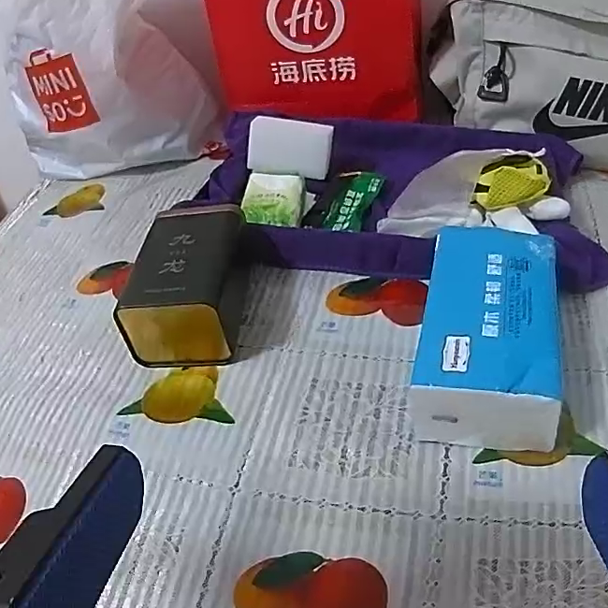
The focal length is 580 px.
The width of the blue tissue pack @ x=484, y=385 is 8.5cm.
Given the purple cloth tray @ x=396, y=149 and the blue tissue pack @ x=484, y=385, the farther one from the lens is the purple cloth tray.
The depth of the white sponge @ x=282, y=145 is 55.5cm.
